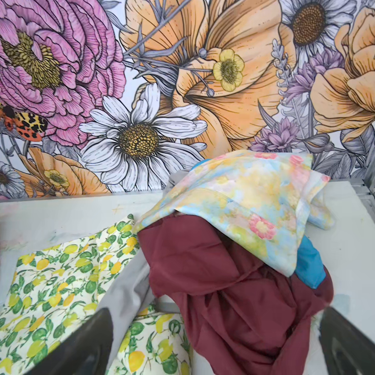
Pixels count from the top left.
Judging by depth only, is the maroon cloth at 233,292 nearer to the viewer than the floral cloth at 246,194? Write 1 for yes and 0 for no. 1
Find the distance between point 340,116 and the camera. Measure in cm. 40.8 cm
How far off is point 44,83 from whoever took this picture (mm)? 485 mm
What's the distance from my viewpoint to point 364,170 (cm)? 46.9 cm
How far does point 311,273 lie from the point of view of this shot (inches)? 11.0 in
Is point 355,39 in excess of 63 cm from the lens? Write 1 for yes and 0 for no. 0
